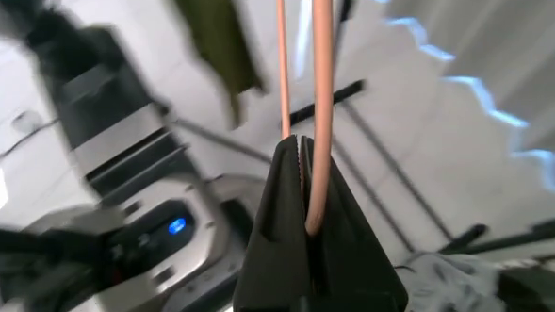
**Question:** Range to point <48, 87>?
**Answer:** 48.5cm

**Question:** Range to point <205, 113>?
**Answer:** 128.6cm

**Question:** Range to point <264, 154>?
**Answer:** 120.6cm

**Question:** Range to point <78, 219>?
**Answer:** 38.2cm

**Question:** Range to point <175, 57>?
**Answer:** 140.6cm

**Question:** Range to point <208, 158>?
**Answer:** 120.7cm

